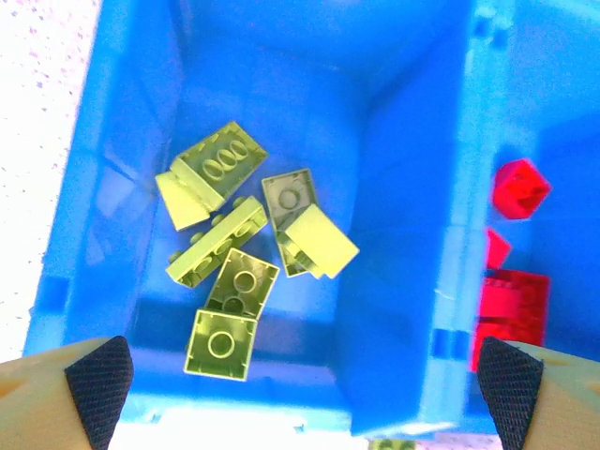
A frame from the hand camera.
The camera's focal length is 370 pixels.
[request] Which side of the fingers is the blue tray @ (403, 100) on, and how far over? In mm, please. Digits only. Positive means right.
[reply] +54
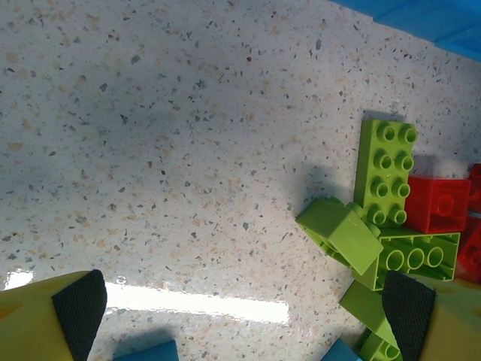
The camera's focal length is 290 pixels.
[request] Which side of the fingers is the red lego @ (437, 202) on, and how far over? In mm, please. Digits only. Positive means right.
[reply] +113
